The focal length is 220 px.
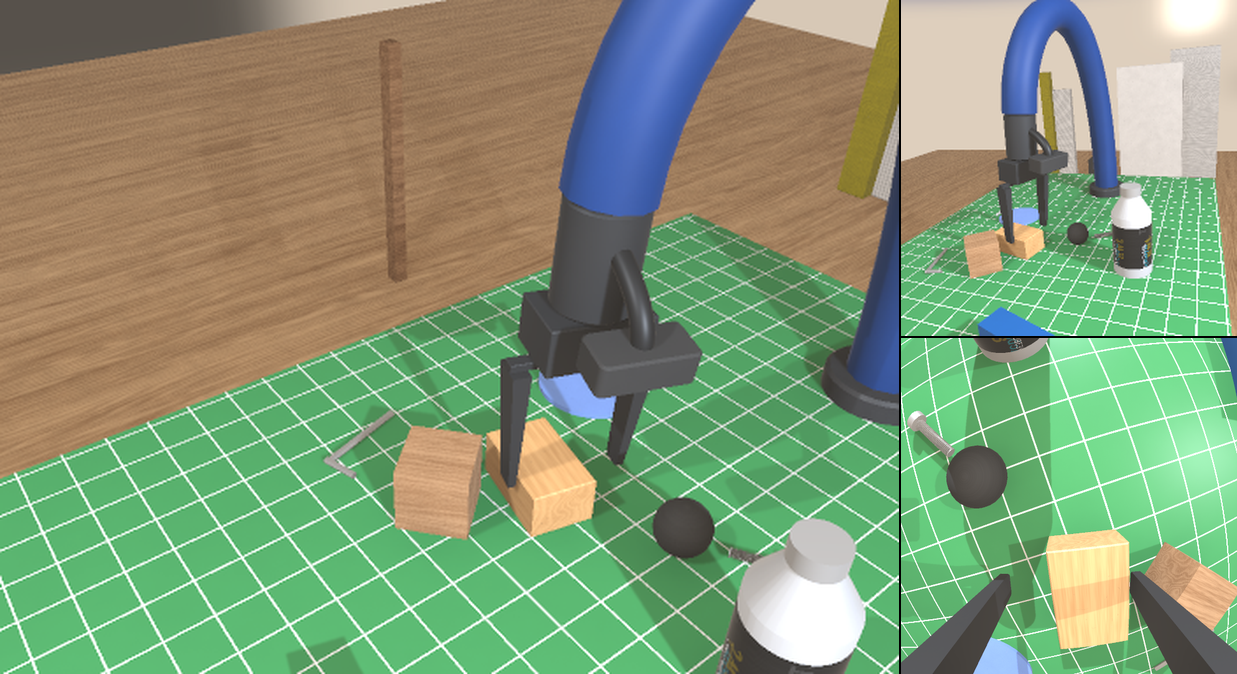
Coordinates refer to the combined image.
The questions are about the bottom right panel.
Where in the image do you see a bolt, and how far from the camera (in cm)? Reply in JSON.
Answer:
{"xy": [920, 424], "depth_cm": 13.1}

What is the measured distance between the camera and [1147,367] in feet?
0.47

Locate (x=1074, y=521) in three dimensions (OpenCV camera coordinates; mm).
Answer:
(4, 11, 155)

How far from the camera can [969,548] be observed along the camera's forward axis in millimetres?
155

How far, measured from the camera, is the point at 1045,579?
16.0 centimetres

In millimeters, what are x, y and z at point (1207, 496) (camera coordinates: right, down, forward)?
(115, -8, 157)

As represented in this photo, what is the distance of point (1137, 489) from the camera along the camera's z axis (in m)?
0.15

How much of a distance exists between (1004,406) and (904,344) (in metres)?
0.14

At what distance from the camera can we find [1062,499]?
153mm

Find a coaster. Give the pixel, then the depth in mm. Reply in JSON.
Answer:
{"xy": [1001, 660], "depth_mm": 165}

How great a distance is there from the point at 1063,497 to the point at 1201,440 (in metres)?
0.12

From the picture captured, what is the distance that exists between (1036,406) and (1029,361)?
4.0 centimetres

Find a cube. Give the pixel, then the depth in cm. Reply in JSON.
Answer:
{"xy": [1192, 585], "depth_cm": 11.1}

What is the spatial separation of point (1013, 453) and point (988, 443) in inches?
0.81

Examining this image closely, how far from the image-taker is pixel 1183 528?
0.16 metres

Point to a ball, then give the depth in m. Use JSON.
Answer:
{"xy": [977, 477], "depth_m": 0.111}

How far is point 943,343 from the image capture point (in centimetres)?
13.3

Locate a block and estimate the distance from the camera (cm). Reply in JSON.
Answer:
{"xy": [1090, 587], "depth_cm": 12.3}

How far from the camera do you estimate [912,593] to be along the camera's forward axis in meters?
0.16
